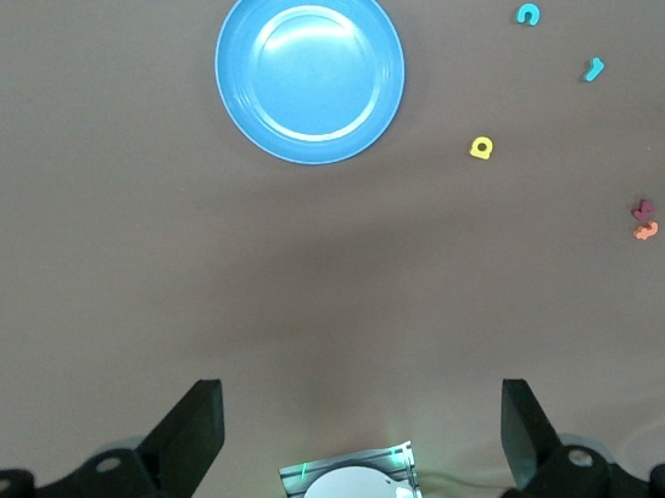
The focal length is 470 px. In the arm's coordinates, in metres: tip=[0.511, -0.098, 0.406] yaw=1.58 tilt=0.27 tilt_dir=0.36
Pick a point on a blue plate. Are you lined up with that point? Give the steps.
Blue plate: at (309, 60)
Where the gripper would land: (350, 153)
Offset right in the image ~ -0.039 m
Offset up in the image ~ 0.100 m
Image right, in the arm's axes = (cos(yaw), sin(yaw)) = (cos(1.58), sin(1.58)) = (-0.009, 1.000)
Image up, in the arm's axes = (-sin(yaw), cos(yaw)) = (-1.000, -0.009)
Move = offset right * image right + offset up * image up = -0.039 * (-0.009, 1.000) + 0.100 * (-1.000, -0.009) = (-0.100, -0.040) m
Target = tip + move = (0.511, -0.098) + (-0.100, -0.040) = (0.411, -0.138) m
Distance to move = sqrt((-0.100)**2 + (-0.040)**2) = 0.108 m
Lined up (within 0.02 m)? 0.108 >= 0.02, so no
